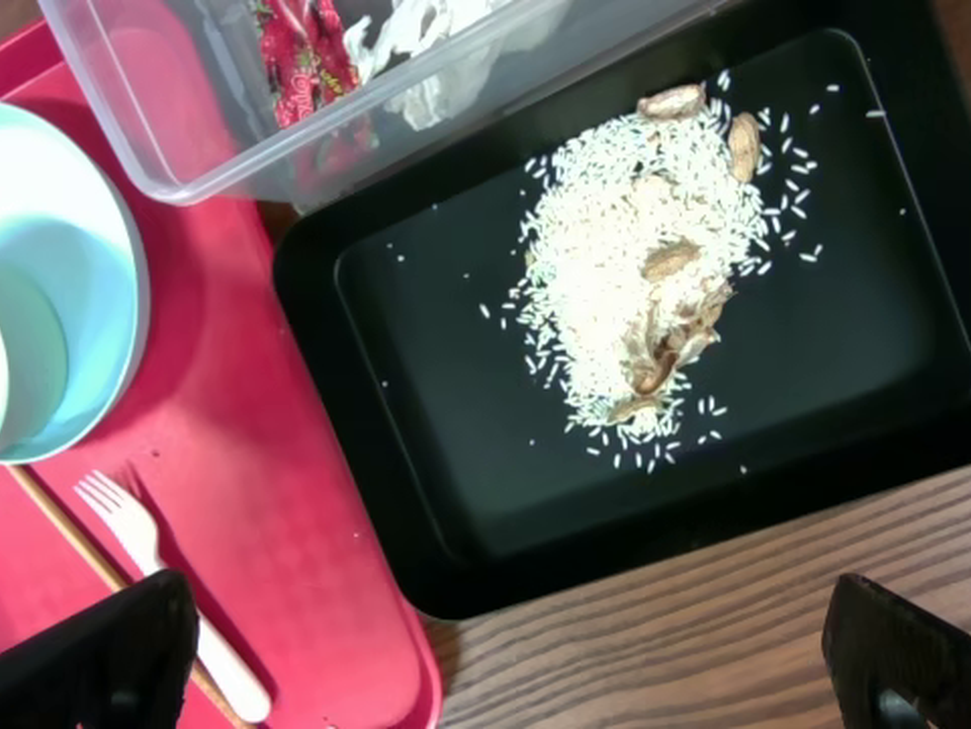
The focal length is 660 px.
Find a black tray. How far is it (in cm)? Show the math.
Position in the image: (887, 375)
Opposite edges: (578, 82), (748, 531)
Size in pixels = sqrt((748 - 578)^2 + (531 - 82)^2) = 480 px
Actual size ≈ 19.1 cm
Distance from the camera = focal length * actual size / size in pixels = 660 * 19.1 / 480 = 26.3 cm
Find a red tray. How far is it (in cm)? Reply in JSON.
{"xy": [217, 438], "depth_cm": 33.8}
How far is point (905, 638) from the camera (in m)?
0.076
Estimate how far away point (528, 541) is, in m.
0.312
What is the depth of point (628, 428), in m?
0.296
